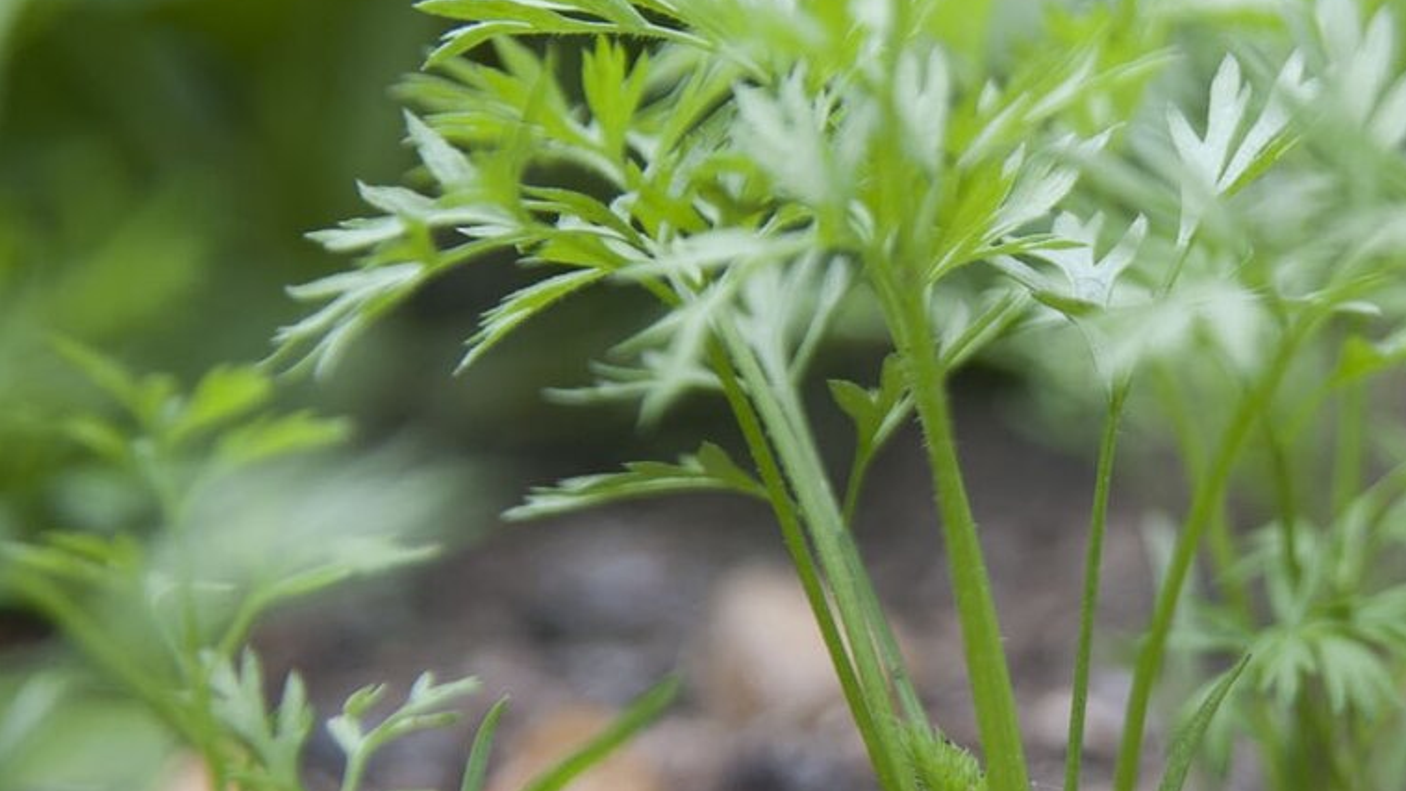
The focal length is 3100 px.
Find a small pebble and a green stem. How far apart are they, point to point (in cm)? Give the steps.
Small pebble: pixel (764, 652), depth: about 44.5 cm
Green stem: pixel (1001, 777), depth: about 26.8 cm
Offset in the image plane: about 3.8 cm
Depth offset = 44.5 - 26.8 = 17.7 cm
Distance = sqrt(offset in the image plane^2 + depth offset^2) = sqrt(3.8^2 + 17.7^2) = 18.1 cm
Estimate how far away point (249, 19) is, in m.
0.496
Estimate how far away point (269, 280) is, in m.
0.512
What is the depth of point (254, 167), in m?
0.516
